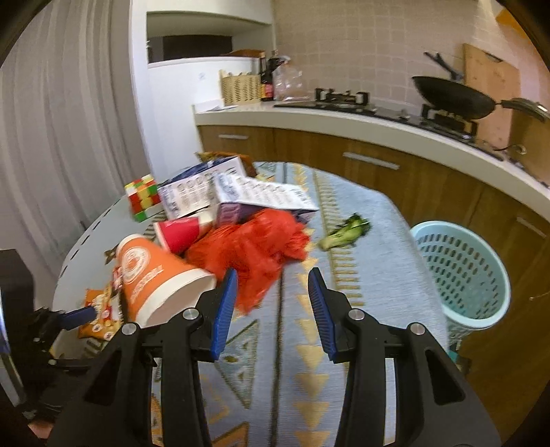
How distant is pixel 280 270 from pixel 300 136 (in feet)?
1.45

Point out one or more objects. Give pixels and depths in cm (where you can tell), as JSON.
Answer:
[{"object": "basket", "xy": [461, 272]}, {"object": "red bag", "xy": [254, 251], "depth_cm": 18.4}]

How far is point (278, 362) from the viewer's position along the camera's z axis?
15.3 cm

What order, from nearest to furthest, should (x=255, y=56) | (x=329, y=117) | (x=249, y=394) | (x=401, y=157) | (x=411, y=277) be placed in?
(x=249, y=394) < (x=411, y=277) < (x=401, y=157) < (x=329, y=117) < (x=255, y=56)

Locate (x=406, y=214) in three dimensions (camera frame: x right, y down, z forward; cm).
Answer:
(34.1, -2.4, 47.3)

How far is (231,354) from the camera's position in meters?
0.16

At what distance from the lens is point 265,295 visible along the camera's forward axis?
21.0 centimetres

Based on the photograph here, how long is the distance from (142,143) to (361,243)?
0.78 m

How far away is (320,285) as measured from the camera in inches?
3.92

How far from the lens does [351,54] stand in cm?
73.2

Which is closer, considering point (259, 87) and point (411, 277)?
point (411, 277)

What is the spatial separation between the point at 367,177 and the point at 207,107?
2.301ft

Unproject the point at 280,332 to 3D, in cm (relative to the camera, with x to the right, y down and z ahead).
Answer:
(0.5, 10.0, 17.7)

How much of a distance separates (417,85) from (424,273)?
0.61 m

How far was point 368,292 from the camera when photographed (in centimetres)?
20.6

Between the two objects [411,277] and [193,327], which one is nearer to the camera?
[193,327]

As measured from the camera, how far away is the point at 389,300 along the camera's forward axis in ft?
0.64

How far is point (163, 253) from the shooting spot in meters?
0.20
